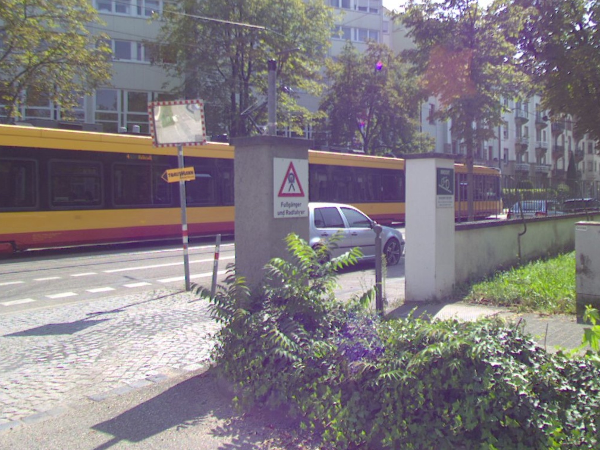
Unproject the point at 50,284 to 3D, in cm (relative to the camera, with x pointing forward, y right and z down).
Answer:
(1138, -457, 105)

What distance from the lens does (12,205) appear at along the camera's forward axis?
17323 millimetres

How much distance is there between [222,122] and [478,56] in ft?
29.4

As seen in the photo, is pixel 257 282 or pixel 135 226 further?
pixel 135 226

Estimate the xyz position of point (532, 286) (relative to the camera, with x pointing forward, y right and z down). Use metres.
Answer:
(7.83, 3.11, 0.79)

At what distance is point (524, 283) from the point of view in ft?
26.1

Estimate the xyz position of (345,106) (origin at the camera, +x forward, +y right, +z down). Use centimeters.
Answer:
(3870, 302, -768)

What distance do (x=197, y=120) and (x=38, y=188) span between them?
10703 mm

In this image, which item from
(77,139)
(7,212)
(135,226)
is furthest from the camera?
(135,226)

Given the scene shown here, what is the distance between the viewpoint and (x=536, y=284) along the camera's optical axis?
25.7 ft

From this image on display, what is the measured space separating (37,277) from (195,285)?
3.53 metres

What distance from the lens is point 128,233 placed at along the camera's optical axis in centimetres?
1756

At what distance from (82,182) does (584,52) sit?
880 inches

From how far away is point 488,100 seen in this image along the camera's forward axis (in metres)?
18.2

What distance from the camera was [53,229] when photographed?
15.9 m

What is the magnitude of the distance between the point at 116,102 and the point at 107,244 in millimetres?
21501

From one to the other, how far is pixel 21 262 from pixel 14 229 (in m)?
0.83

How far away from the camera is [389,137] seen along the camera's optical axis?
43.9m

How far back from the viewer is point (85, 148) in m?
16.5

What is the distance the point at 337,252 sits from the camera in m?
4.57

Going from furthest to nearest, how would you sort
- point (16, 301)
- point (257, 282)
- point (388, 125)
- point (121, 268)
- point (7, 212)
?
1. point (388, 125)
2. point (7, 212)
3. point (121, 268)
4. point (257, 282)
5. point (16, 301)

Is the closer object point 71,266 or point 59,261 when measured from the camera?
point 71,266

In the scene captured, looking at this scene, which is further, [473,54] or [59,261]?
[473,54]
